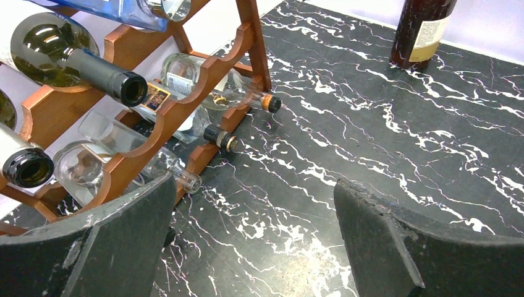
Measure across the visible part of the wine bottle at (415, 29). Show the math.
True size: about 7.5 cm
Edge pixels: (398, 25), (441, 37)
Size in pixels = sqrt((441 - 398)^2 + (37 - 25)^2) = 45 px
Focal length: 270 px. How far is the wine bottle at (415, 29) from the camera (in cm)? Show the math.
Depth = focal length * true size / size in pixels = 270 * 7.5 / 45 = 45.0 cm
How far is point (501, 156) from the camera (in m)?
0.39
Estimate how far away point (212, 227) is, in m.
0.41
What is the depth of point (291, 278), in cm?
35.2
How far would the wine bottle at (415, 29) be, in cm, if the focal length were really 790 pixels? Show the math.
Depth = focal length * true size / size in pixels = 790 * 7.5 / 45 = 131.7 cm
